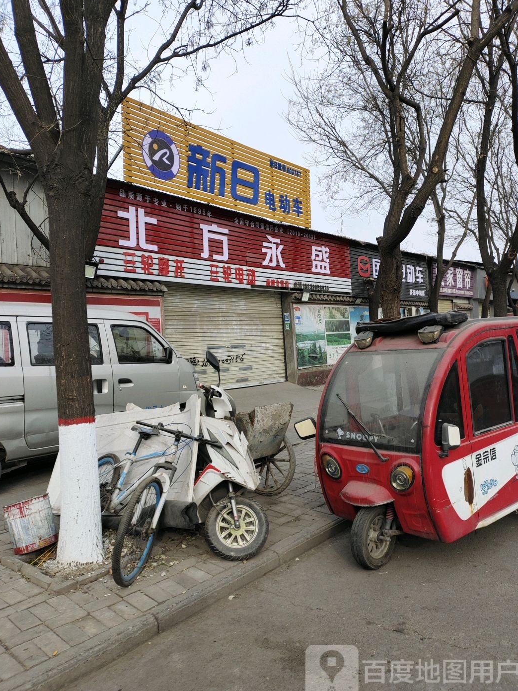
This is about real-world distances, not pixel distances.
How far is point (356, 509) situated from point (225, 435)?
1.31 m

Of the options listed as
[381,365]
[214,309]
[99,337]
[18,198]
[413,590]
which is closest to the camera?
[413,590]

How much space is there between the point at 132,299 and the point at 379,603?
27.4 feet

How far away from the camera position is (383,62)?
8.50 m

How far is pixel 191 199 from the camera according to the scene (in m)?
11.7

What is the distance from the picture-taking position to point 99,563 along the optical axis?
3864mm

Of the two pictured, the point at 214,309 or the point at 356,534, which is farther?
the point at 214,309

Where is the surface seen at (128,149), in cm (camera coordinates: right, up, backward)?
(-278, 417, -1078)

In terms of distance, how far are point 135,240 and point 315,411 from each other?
553cm

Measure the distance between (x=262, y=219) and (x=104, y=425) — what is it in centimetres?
961

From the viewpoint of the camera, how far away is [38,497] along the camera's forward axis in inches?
162

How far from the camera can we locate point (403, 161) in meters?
9.13

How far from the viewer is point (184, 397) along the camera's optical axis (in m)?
7.93

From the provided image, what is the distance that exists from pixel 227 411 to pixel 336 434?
1101 mm

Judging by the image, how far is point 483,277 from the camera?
83.9 ft

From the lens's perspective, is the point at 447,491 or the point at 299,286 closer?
the point at 447,491

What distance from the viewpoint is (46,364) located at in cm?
636

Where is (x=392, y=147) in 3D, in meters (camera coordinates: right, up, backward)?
(3.26, 4.83, -12.29)

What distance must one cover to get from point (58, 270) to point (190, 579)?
100 inches

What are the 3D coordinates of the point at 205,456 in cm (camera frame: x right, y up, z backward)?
(-47, -98, -445)

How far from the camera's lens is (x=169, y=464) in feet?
13.4

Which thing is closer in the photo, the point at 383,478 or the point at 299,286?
the point at 383,478

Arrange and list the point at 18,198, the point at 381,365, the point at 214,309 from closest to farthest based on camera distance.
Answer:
the point at 381,365, the point at 18,198, the point at 214,309
